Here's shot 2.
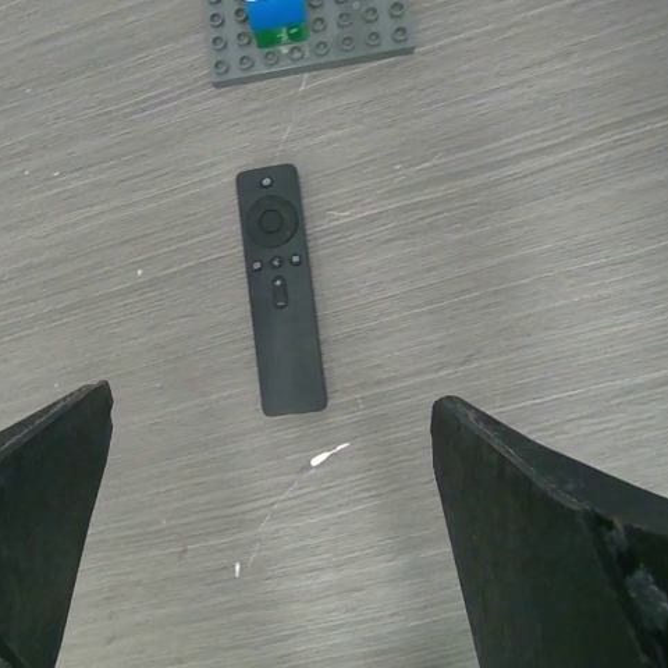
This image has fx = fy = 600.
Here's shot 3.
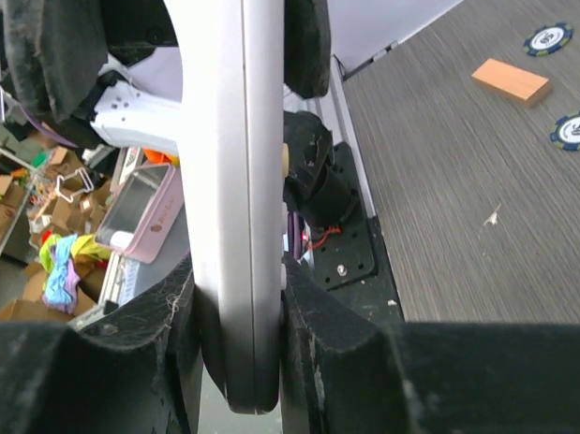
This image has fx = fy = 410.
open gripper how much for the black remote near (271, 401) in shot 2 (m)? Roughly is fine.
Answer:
0.04
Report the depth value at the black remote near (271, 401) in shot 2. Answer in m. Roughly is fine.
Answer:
0.36
